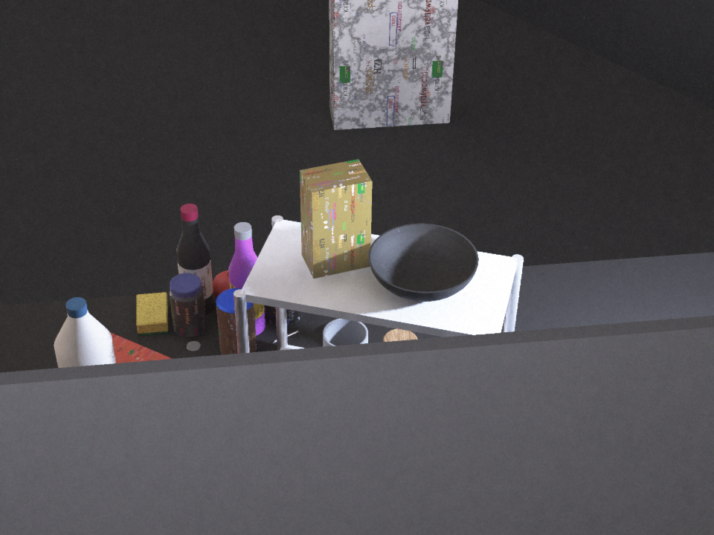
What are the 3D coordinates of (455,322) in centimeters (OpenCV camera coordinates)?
(14.7, 8.3, 180.1)

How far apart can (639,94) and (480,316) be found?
104.63 inches

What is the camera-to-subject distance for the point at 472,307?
1828 mm

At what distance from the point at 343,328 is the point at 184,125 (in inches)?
84.13

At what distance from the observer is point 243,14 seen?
15.341 feet

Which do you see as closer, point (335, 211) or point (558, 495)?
point (558, 495)

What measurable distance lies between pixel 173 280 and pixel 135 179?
1732 mm

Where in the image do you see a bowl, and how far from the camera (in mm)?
[423,261], 1903 mm

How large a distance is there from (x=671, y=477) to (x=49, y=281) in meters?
2.270

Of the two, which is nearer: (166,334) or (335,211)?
(335,211)

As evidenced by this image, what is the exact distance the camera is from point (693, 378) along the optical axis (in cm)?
146.1

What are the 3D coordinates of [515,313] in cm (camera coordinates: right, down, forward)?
(26.0, 7.7, 198.6)

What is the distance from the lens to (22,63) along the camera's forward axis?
14.342ft

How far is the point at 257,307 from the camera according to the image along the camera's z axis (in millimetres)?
2175

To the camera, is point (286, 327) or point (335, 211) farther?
point (286, 327)

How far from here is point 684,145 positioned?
400.4 centimetres

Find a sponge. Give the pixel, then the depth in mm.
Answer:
[152,314], 2210 mm

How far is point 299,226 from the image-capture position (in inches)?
77.90

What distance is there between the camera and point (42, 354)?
7.114 ft
